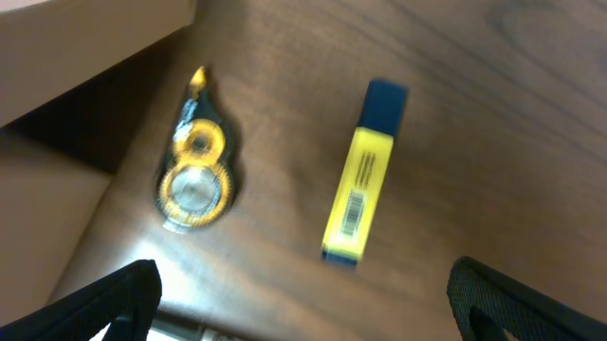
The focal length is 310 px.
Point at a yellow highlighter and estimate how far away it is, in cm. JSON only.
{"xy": [358, 189], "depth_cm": 18.8}
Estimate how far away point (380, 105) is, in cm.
19.2
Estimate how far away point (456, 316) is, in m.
0.089
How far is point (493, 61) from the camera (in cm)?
22.0
